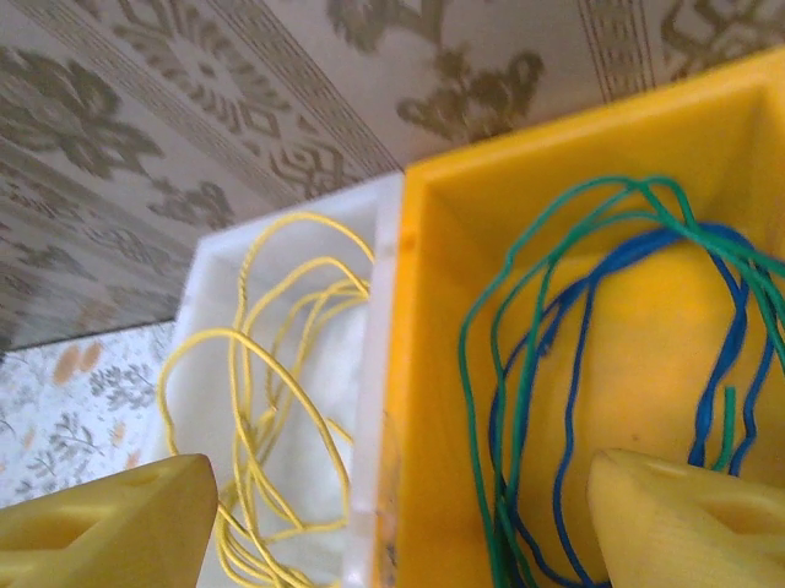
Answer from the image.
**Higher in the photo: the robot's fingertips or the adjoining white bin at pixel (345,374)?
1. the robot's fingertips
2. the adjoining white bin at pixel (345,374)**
2

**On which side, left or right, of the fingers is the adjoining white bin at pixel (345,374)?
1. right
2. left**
2

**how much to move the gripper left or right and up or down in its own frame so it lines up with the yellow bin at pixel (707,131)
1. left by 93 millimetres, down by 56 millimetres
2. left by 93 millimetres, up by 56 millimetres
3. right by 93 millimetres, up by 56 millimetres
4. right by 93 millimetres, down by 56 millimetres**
3

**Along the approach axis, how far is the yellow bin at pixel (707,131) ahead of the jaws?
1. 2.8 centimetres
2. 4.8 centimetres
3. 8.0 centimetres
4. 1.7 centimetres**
3

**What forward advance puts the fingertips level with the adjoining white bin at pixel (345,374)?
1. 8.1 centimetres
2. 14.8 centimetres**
2

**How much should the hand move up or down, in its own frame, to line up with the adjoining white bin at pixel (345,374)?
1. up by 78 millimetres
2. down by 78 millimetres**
2

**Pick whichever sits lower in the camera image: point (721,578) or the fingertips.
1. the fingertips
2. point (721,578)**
2

